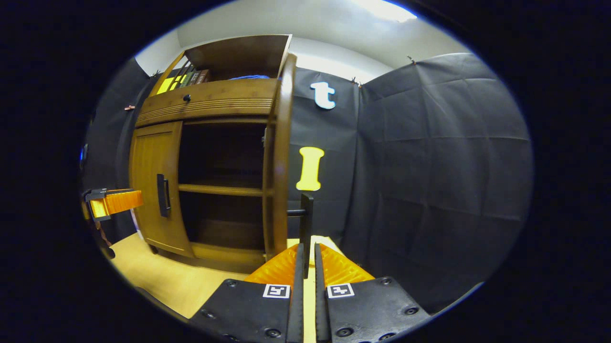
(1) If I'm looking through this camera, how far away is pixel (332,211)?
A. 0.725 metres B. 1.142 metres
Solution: B
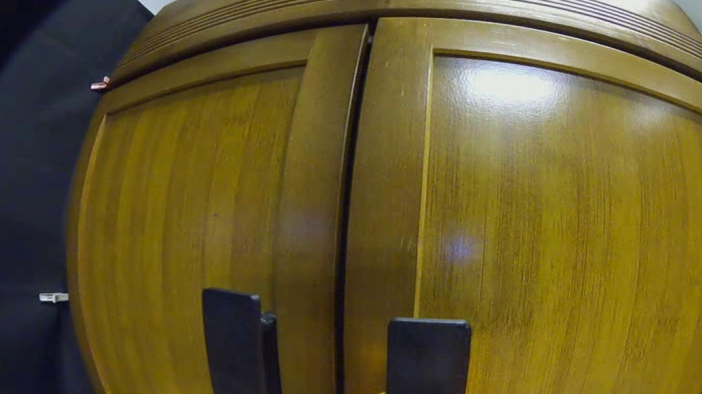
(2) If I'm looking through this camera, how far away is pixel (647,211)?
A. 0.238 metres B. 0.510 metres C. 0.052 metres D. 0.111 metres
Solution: D
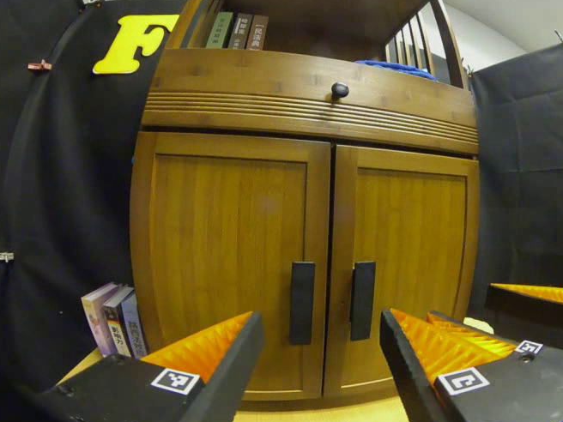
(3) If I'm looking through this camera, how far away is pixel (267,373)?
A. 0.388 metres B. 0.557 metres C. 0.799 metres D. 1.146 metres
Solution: A
